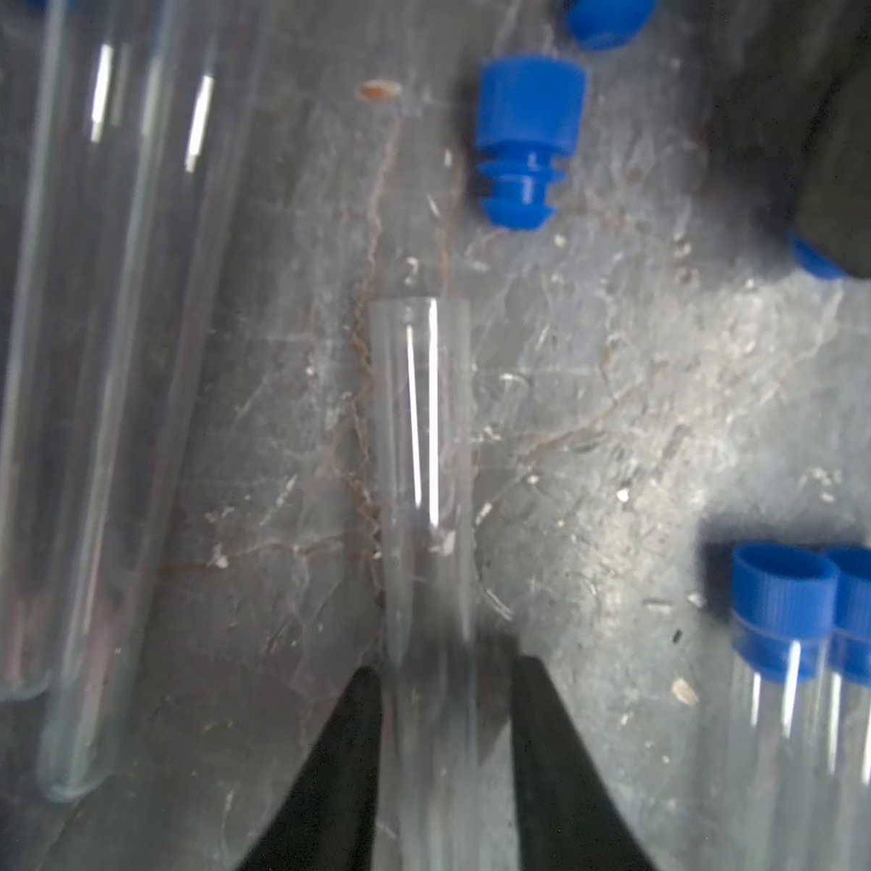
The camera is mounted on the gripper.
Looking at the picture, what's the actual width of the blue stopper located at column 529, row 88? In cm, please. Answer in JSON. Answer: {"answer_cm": 1.5}
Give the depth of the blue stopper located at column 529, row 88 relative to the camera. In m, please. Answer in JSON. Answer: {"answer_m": 0.069}
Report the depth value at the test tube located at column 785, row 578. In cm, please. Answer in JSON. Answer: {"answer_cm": 8.0}
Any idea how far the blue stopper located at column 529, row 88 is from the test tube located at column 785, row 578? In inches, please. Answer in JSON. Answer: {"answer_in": 3.2}
